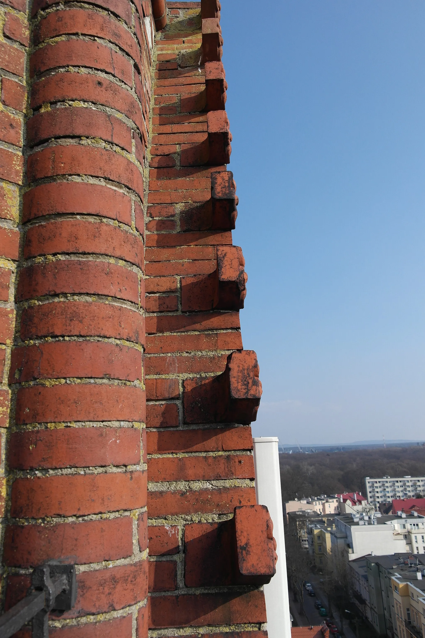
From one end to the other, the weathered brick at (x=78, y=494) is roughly 10.3 in.
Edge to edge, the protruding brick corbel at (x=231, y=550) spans 5.2 in.
